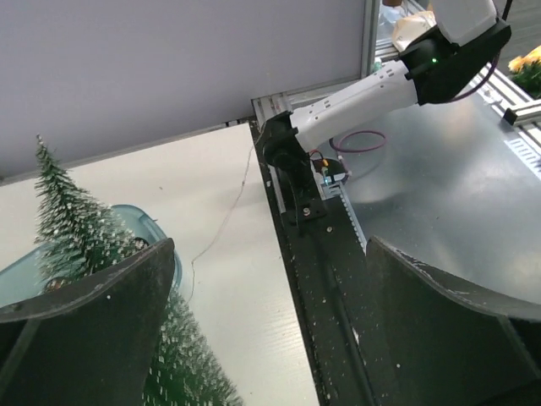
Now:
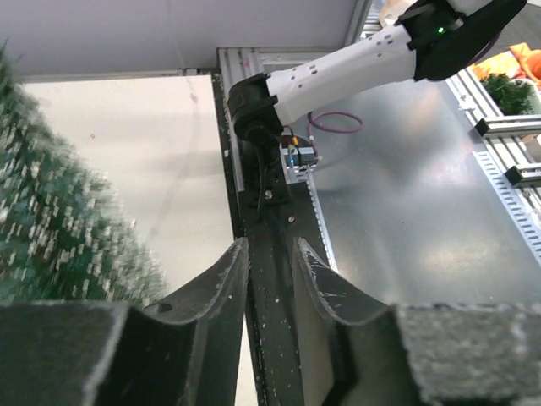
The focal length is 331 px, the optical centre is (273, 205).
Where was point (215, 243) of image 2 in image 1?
[265, 258]
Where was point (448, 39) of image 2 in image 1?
moved
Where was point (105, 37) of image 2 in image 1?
[162, 110]
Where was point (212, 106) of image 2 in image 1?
[252, 147]
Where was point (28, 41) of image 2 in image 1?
[109, 126]
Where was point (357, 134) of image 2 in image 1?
[383, 147]
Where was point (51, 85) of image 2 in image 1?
[127, 155]
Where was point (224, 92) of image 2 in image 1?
[260, 134]
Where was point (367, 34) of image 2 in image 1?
[382, 58]
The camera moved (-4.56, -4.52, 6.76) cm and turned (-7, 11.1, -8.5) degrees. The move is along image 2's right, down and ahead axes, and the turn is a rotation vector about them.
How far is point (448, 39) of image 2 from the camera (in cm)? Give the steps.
Match in image 1: it moved, so can't triangulate
Depth: about 38.5 cm
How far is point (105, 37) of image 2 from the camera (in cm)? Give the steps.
Match in image 1: (162, 110)
Lens distortion: small
With the camera's turn undone = (162, 110) rotated by (7, -11.1, 8.5) degrees = (98, 31)
Parallax in x = 98 - 105 = -7 px, too small to triangulate
Depth: about 66.0 cm
